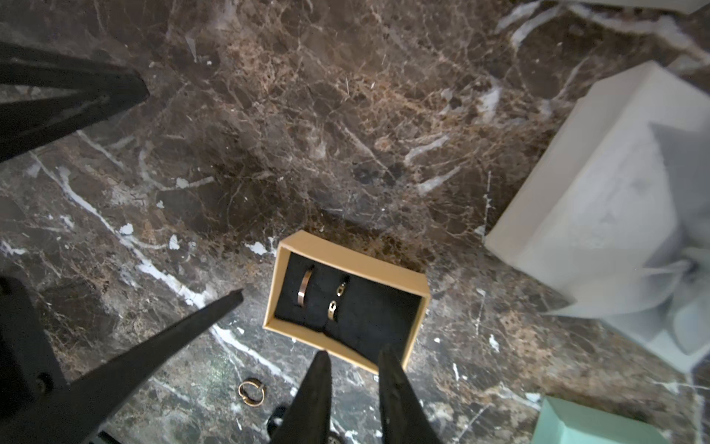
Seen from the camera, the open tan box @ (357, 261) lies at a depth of 13 centimeters.
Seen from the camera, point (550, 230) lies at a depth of 9 centimeters.
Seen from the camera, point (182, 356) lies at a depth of 18 centimeters.
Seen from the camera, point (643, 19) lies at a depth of 10 centimeters.
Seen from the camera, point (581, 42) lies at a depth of 11 centimeters.
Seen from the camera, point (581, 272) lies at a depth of 9 centimeters.
